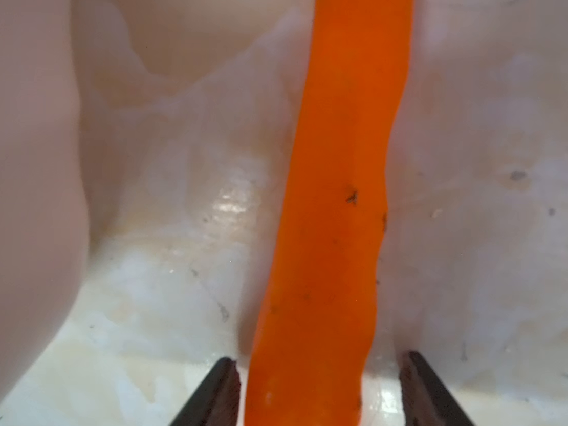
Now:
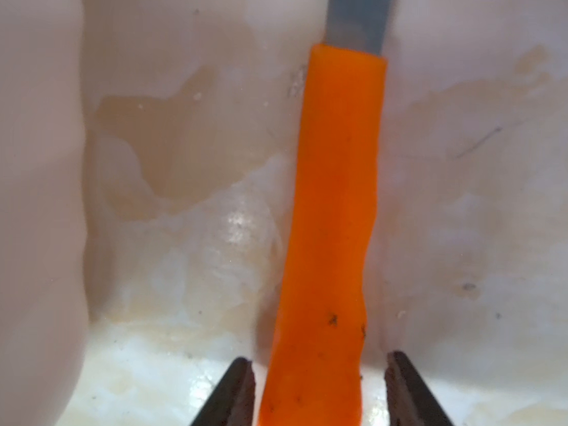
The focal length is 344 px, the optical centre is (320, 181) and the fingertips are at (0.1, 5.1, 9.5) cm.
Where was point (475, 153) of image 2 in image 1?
out of view
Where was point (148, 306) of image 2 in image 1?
[146, 214]
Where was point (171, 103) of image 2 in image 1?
out of view
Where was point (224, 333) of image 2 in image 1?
[233, 244]
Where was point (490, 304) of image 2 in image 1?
[542, 197]
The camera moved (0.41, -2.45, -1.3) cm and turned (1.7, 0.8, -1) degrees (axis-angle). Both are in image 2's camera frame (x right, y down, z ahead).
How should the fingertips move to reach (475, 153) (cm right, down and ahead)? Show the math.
Match in image 1: out of view, so can't triangulate
Depth by eye ≈ 8.2 cm
Right of the camera = (x - centre x) · depth / focal length = (475 - 320) · 8.2 / 344 = 3.7 cm
Down from the camera = (y - centre y) · depth / focal length = (153 - 181) · 8.2 / 344 = -0.7 cm
From the fingertips = (right, down, depth) - fingertips = (3.7, -0.7, 8.2) - (0.1, 5.1, 9.5) = (3.6, -5.8, -1.3) cm
Between the fingers? no
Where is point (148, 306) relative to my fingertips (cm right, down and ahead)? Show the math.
Match in image 1: (146, 214)
Lens distortion: small
With the camera's turn undone = (146, 214) rotated by (-1.7, -0.8, 1) degrees = (139, 221)
Disparity in y = 221 - 306 = -85 px
Pixels from centre = 221 - 181 = 40 px
Depth = (focal length · move down - pixels from centre · move ahead) / disparity = (344 · (-2.45) - 40 · (-1.3)) / (-85) = (-842.8 - (-52)) / (-85) = -790.8 / (-85) = 9.3 cm
Right of the camera ≈ -4.6 cm
Down from the camera ≈ 3.2 cm
From the fingertips = (right, down, depth) - fingertips = (-4.6, 3.2, 9.3) - (0.1, 5.1, 9.5) = (-4.7, -1.9, -0.2) cm
Between the fingers? maybe
